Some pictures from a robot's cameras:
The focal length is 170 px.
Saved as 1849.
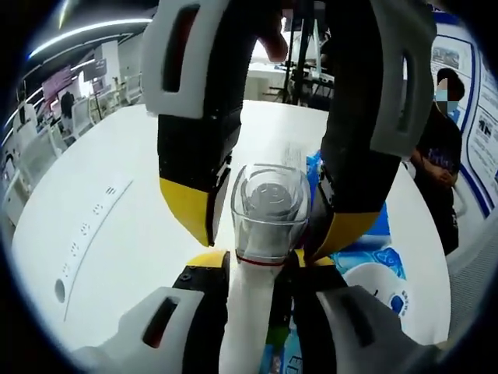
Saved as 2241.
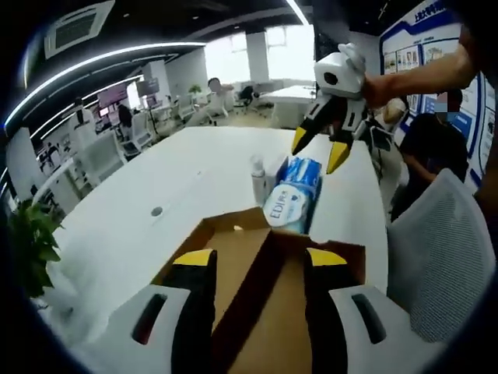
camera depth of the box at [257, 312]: 20.5 cm.
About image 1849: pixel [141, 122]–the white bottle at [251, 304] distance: 54.2 cm.
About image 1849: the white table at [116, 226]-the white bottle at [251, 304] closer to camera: The white bottle.
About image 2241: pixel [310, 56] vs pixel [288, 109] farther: Pixel [310, 56].
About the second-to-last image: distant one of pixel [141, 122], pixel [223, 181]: Pixel [141, 122].
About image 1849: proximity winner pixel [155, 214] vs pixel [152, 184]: Pixel [155, 214].
